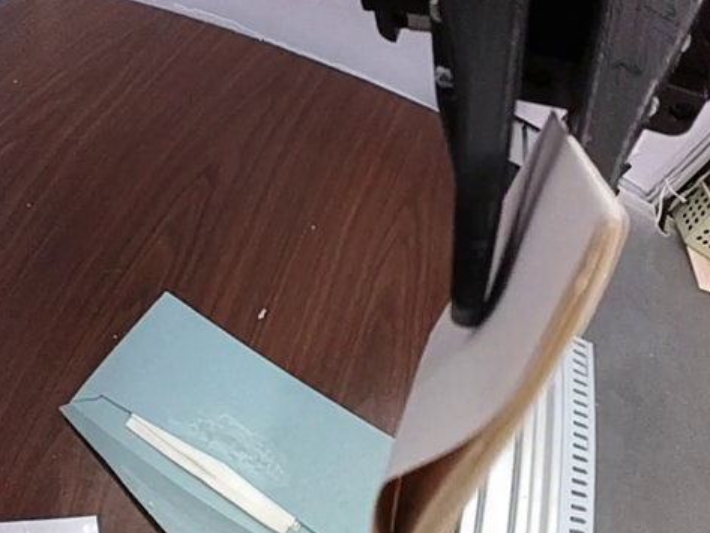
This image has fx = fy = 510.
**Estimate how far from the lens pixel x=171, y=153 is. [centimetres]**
Approx. 44.4 cm

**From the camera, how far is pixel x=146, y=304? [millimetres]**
Approx. 355 mm

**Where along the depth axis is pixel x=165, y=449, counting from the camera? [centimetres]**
Approx. 29.7 cm

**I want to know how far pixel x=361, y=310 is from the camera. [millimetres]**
Approx. 411 mm

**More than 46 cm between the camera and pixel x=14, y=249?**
No

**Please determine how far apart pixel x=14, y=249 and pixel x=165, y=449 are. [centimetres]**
Approx. 20.2 cm

